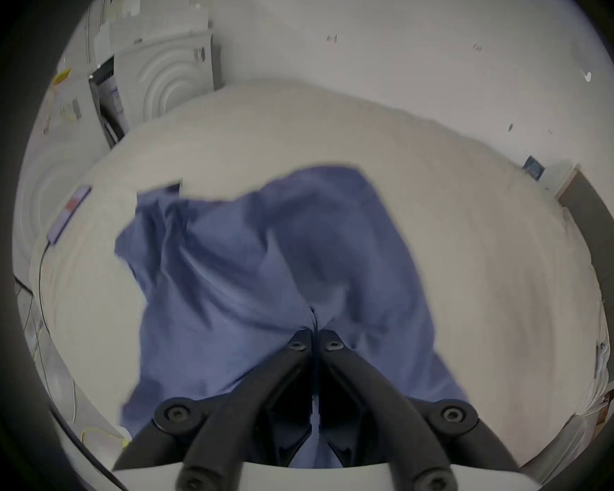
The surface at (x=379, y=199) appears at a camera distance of 261 millimetres.
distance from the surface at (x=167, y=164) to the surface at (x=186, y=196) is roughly 125 millimetres
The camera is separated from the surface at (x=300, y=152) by 328 millimetres.
